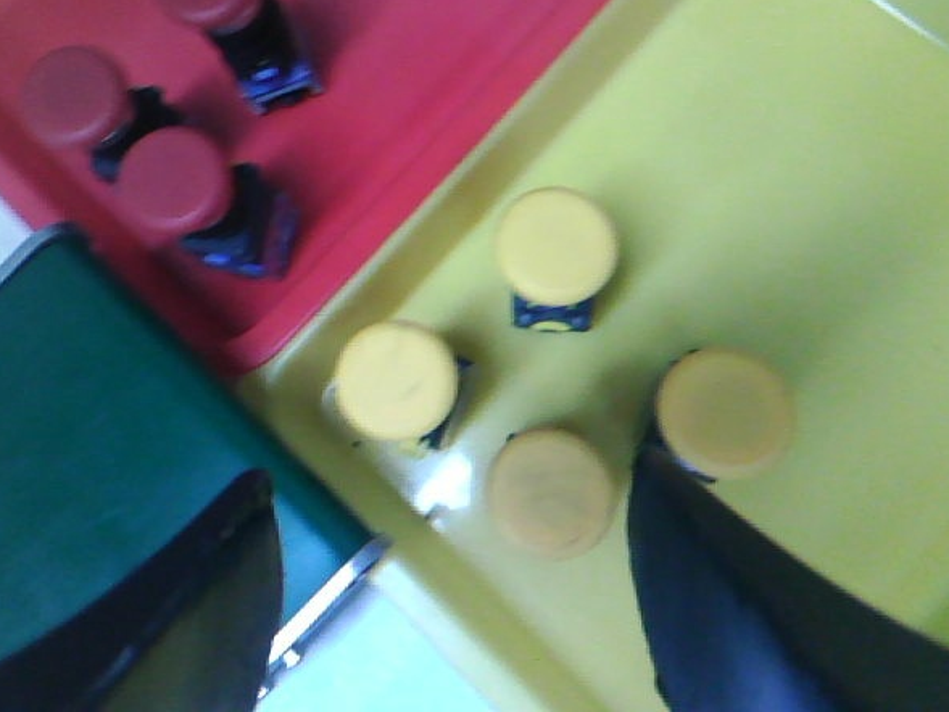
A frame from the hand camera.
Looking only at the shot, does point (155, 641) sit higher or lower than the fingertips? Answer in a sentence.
Point (155, 641) is lower in the shot.

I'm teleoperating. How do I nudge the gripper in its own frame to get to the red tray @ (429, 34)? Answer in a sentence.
1.2 cm left, 6.0 cm up and 26.7 cm forward to get there.

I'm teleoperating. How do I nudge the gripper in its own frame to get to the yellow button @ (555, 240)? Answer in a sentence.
3.0 cm right, 0.4 cm up and 14.0 cm forward to get there.

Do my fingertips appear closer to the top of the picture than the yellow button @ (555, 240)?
No.

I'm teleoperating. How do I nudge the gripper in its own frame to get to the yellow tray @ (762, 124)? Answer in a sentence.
12.4 cm right, 2.7 cm up and 23.1 cm forward to get there.

